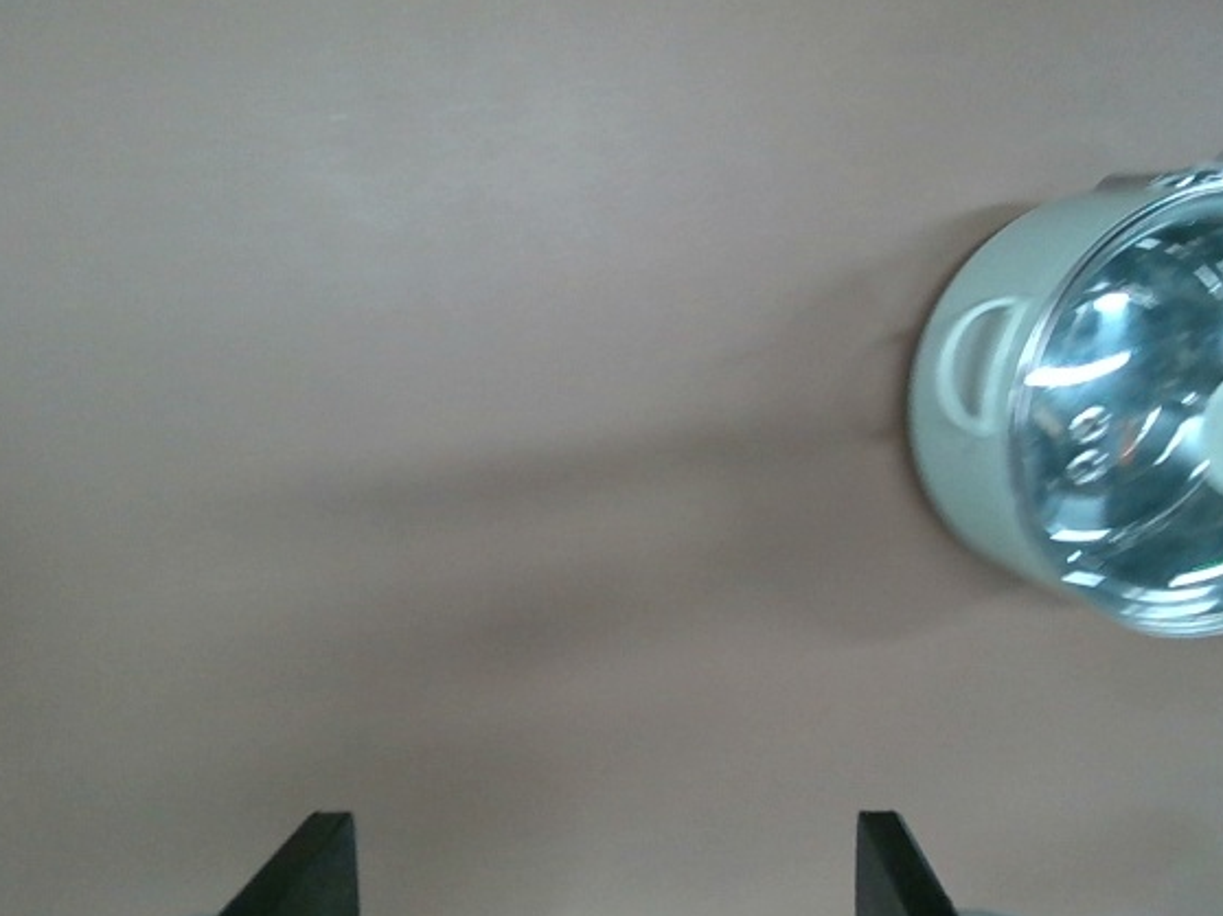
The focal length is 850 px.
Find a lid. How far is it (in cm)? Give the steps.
Pixel: (1184, 432)
Opposite edges: (1184, 180), (1184, 634)
Apparent size = 634 - 180 = 454 px
True size: about 24.9 cm
Distance from the camera = focal length * true size / apparent size = 850 * 24.9 / 454 = 46.6 cm
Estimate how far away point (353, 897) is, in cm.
16.3
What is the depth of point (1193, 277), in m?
0.461
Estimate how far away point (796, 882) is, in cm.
63.6
